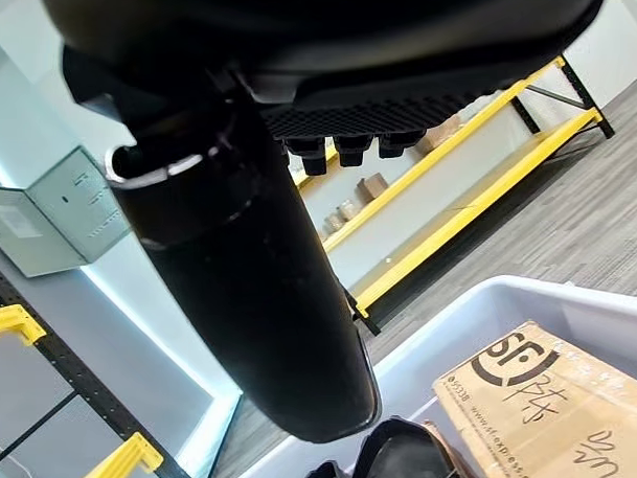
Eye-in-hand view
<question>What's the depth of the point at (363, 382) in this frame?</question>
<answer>8.2 centimeters</answer>
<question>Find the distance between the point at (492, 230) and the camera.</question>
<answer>147.2 centimeters</answer>
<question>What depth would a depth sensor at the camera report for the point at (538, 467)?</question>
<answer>22.6 centimeters</answer>
